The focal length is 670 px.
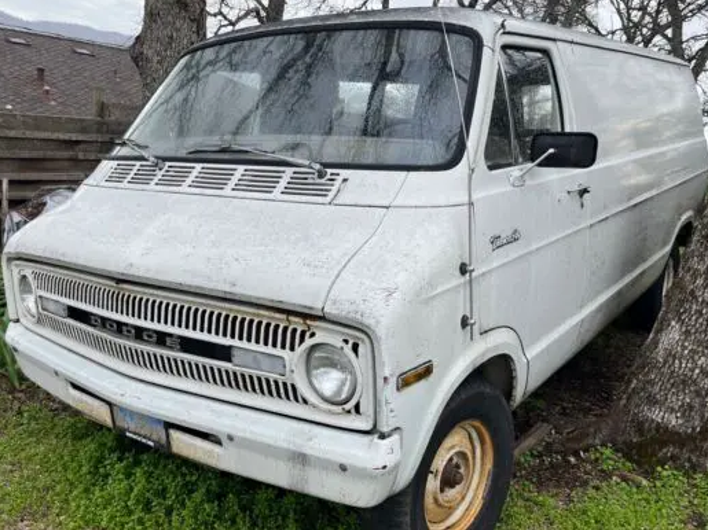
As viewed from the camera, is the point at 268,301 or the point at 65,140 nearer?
the point at 268,301

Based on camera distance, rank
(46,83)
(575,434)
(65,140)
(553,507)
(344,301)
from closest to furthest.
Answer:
1. (344,301)
2. (553,507)
3. (575,434)
4. (65,140)
5. (46,83)

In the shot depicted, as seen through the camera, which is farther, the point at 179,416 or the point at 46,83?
the point at 46,83

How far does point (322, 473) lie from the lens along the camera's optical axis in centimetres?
212

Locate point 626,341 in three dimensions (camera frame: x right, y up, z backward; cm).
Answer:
(226, -63, -551)

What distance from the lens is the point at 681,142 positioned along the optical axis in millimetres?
5416

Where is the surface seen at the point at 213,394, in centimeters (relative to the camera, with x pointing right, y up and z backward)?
(-49, -46, -235)

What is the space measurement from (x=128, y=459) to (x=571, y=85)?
2.99 metres

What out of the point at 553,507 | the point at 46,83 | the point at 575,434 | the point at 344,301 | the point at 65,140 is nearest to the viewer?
the point at 344,301

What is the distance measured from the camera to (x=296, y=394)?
2184 millimetres

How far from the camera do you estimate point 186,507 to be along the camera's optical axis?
9.88 feet

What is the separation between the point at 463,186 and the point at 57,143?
736 centimetres

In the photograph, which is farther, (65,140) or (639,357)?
(65,140)

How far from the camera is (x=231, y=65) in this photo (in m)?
3.45

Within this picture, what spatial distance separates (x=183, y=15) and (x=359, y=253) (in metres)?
5.05

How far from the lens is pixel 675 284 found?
358 cm

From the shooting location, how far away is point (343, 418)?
2120 millimetres

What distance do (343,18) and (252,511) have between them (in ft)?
7.72

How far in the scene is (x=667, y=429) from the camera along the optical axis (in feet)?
11.3

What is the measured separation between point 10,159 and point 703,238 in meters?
7.71

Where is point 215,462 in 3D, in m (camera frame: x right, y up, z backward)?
(-0.49, -0.69, -2.33)

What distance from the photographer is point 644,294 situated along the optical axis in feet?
18.0

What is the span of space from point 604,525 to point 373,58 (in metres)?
2.37
